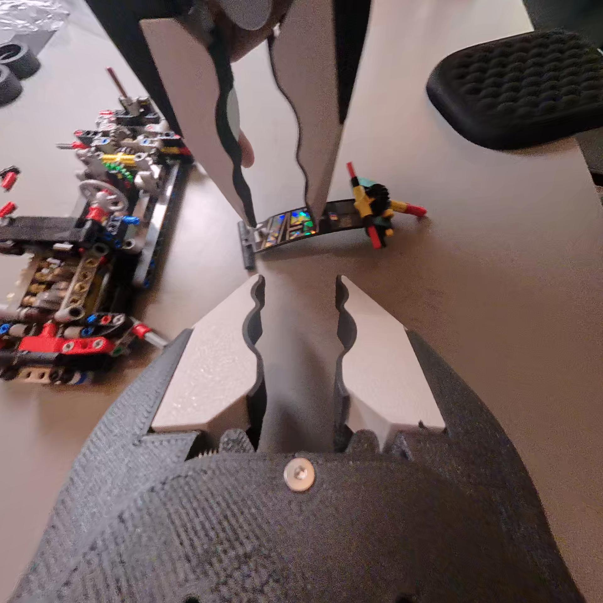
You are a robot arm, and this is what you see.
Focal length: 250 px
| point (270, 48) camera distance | 9.8 centimeters |
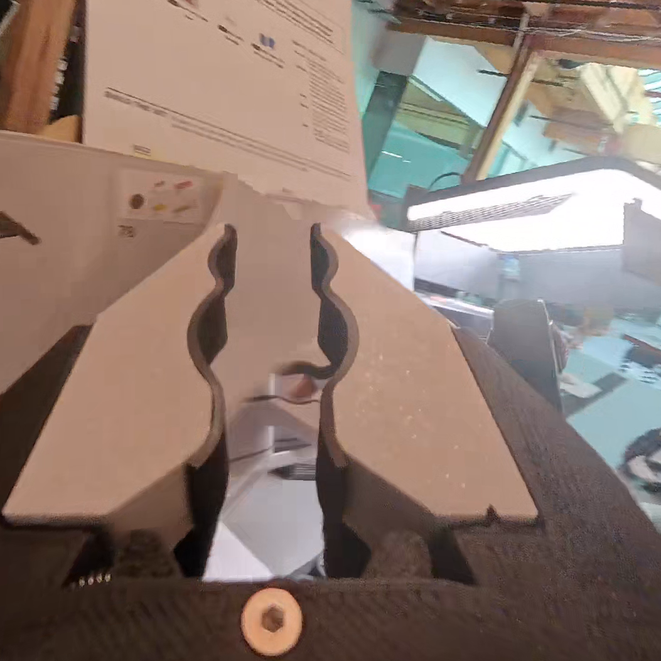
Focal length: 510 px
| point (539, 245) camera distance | 72.8 centimeters |
